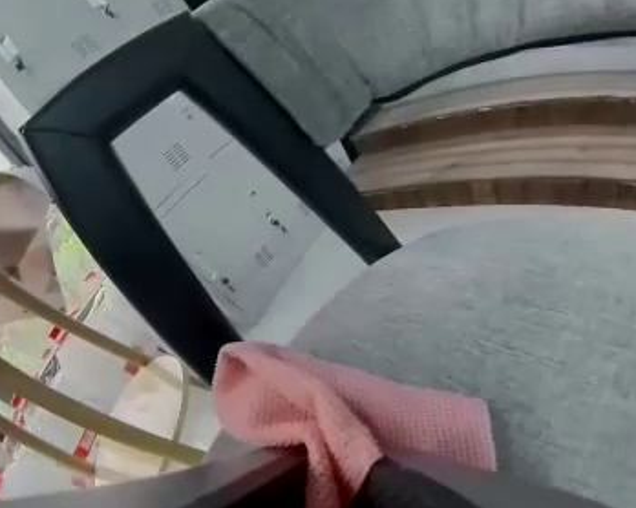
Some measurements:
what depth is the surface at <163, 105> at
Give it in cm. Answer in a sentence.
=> The surface at <163, 105> sits about 78.4 centimetres away.
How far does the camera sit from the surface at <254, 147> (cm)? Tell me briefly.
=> Depth: 16.8 centimetres.
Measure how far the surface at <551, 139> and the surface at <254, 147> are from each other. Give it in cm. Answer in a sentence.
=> I'd say 95.5 centimetres.
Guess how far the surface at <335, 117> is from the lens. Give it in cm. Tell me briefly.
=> Approximately 17.8 centimetres.
